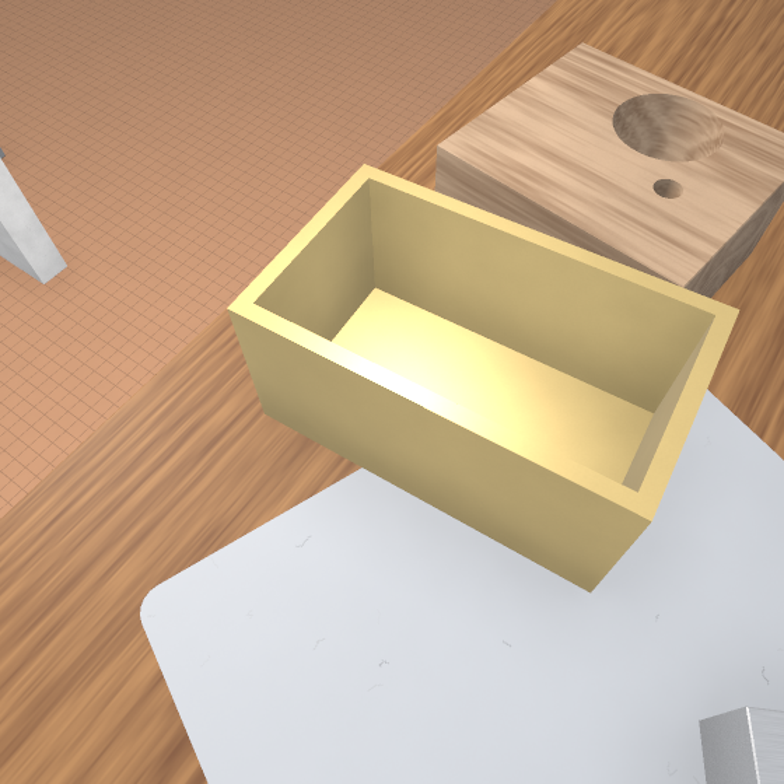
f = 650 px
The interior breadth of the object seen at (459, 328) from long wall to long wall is 7.7cm.
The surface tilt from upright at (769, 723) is 90 degrees.
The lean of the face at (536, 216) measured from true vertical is 0 degrees.
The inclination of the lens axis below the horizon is 57 degrees.
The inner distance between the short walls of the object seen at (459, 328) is 14.1cm.
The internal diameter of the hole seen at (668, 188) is 1.2cm.
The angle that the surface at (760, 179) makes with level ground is 0 degrees.
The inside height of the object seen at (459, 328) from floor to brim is 6.6cm.
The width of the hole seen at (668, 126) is 4.9cm.
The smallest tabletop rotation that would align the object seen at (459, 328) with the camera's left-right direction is 31 degrees.
